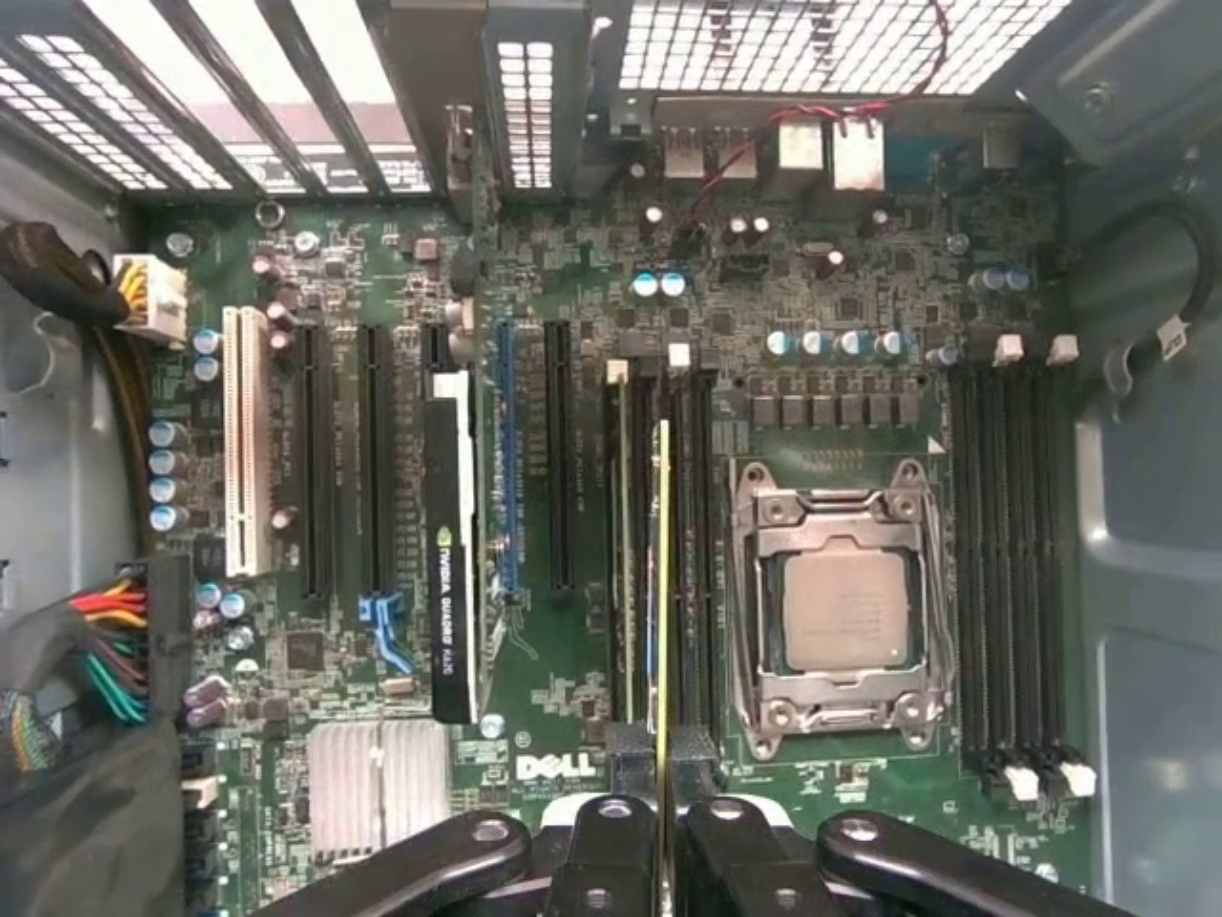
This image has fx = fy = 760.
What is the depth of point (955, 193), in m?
0.270
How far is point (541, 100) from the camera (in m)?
0.191
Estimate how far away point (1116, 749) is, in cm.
25.9
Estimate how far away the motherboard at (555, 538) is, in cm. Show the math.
Real size ≈ 30.0 cm
Opposite edges: (192, 556), (1062, 513)
Apparent size = √((1062 - 192)² + (556 - 513)²) = 871 px
Distance from the camera = focal length × real size / apparent size = 760 × 30.0 / 871 = 26.2 cm
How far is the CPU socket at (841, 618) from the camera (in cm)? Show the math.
Real size ≈ 8.3 cm
Opposite edges: (840, 490), (843, 731)
Apparent size = √((843 - 840)² + (731 - 490)²) = 241 px
Distance from the camera = focal length × real size / apparent size = 760 × 8.3 / 241 = 26.2 cm
